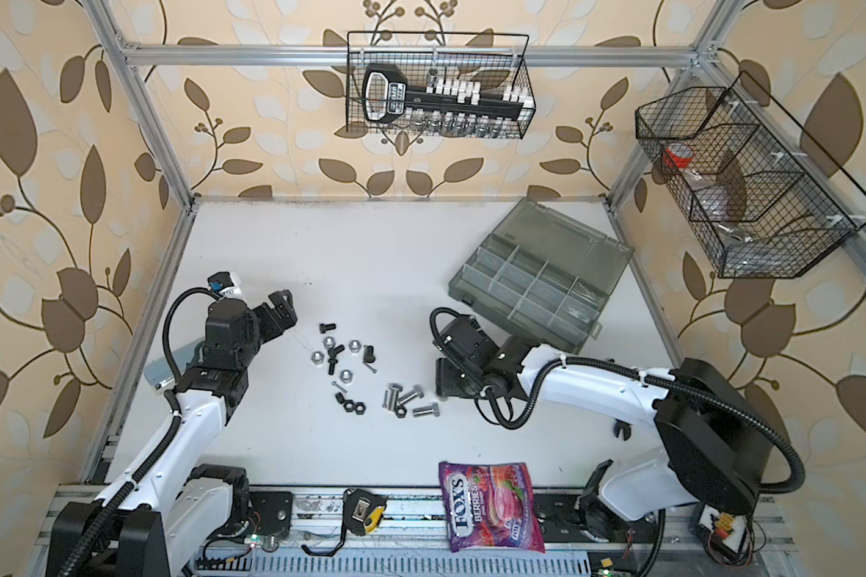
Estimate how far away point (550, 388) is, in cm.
56.7
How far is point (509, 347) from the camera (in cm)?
64.5
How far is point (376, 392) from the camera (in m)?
0.896
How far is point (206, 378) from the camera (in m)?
0.619
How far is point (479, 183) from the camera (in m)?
1.219
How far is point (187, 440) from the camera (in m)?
0.515
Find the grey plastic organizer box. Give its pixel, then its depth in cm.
(543, 273), 105.9 cm
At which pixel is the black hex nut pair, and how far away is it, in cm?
(349, 406), 87.5 cm
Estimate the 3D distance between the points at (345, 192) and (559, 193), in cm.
59.7
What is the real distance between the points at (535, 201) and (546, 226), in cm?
8.3
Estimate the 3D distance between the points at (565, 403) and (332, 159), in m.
0.815
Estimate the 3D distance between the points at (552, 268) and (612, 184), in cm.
35.5
